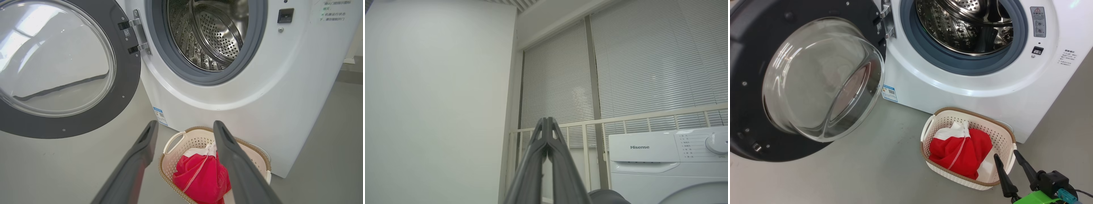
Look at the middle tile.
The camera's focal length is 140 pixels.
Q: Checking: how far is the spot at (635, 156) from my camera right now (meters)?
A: 0.45 m
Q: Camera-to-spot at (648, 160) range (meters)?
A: 0.43 m
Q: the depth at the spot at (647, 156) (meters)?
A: 0.43 m
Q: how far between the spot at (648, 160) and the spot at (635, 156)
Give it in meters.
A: 0.04 m
